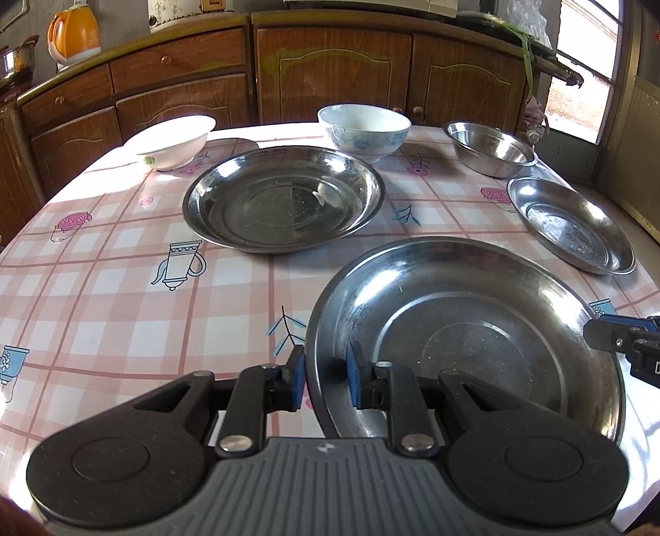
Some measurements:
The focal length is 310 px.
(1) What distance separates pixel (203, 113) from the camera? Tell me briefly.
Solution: The estimated depth of pixel (203, 113) from the camera is 25.3 inches.
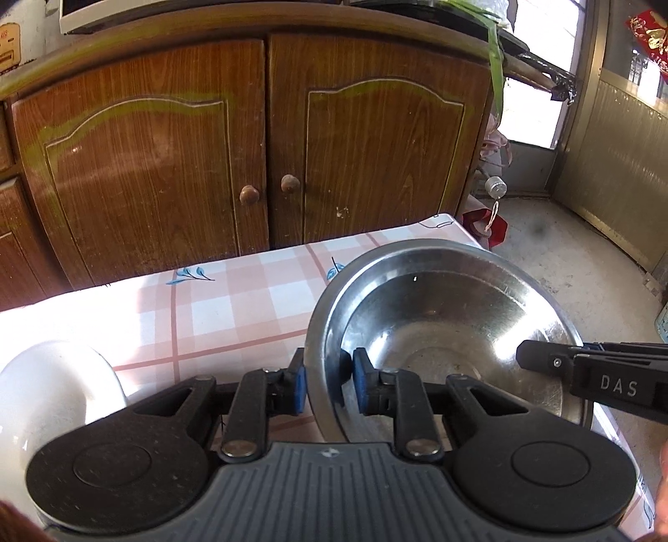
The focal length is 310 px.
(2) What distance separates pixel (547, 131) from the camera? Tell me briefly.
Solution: The estimated depth of pixel (547, 131) from the camera is 54.5 inches.
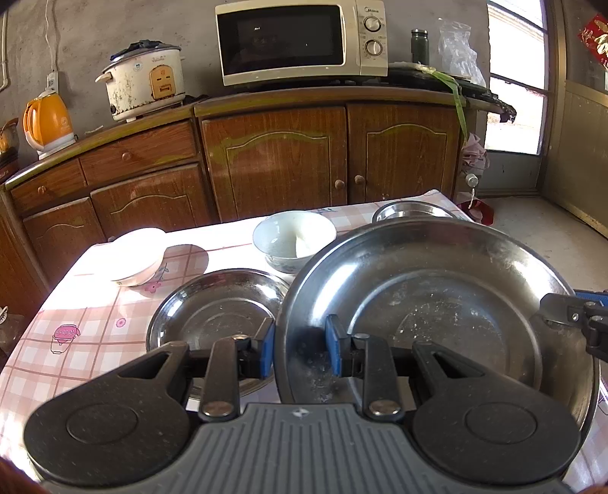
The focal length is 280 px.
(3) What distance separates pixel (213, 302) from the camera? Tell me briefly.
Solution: The estimated depth of pixel (213, 302) from the camera is 15.6 inches.
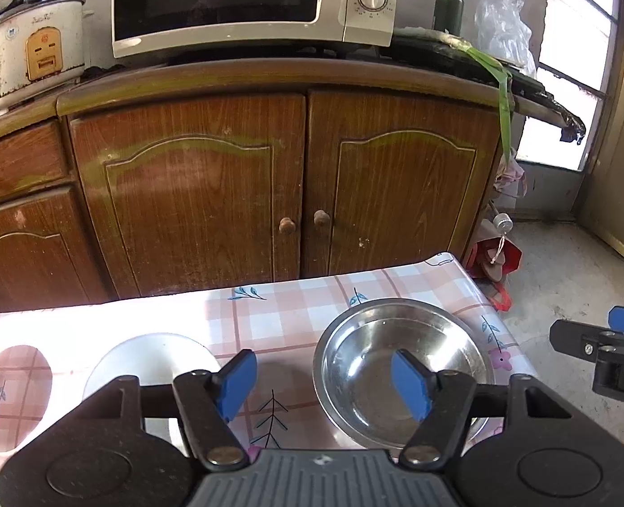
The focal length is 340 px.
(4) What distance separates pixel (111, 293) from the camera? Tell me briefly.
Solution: The estimated depth of pixel (111, 293) from the camera is 22.8 inches.
